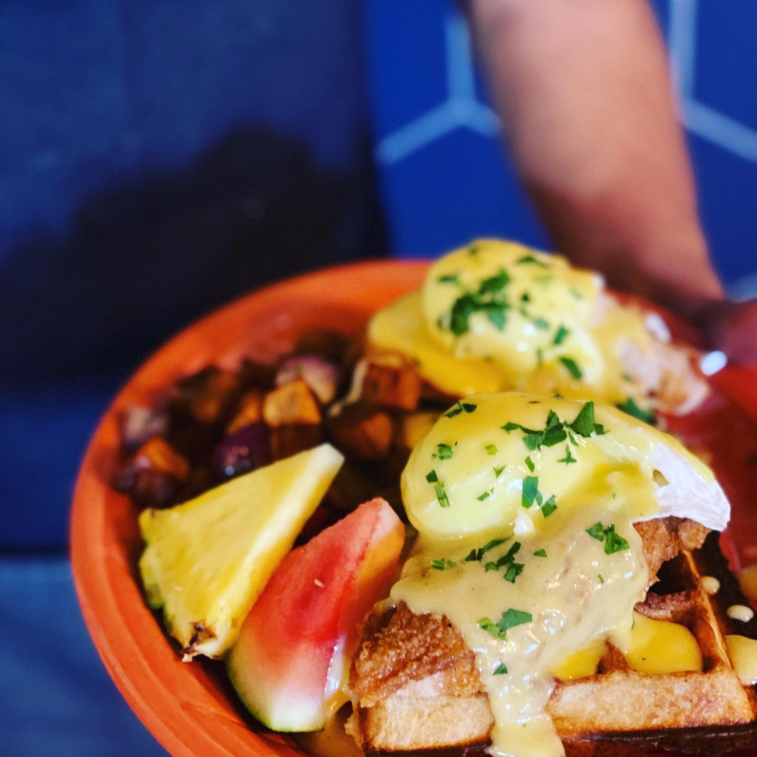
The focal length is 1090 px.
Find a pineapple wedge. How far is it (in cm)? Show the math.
Position in the image: (228, 547)
Edges: (163, 617), (324, 445)
Apparent size = sqrt((324 - 163)^2 + (617 - 445)^2) = 236 px
Physical size: about 6.7 cm
Depth = focal length * physical size / apparent size = 1090 * 6.7 / 236 = 30.9 cm
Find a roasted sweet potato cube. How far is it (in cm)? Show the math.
Position in the image: (154, 474)
Edges: (124, 493), (182, 456)
Apparent size = sqrt((182 - 124)^2 + (493 - 456)^2) = 69 px
Physical size: about 2.2 cm
Depth = focal length * physical size / apparent size = 1090 * 2.2 / 69 = 34.8 cm
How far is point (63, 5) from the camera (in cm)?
40.2
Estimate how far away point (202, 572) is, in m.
0.30
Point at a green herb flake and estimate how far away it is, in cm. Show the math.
Position in the image: (505, 622)
Edges: (481, 627), (531, 615)
Apparent size = sqrt((531 - 481)^2 + (627 - 615)^2) = 51 px
Physical size: about 1.3 cm
Depth = focal length * physical size / apparent size = 1090 * 1.3 / 51 = 27.8 cm
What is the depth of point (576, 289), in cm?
36.7
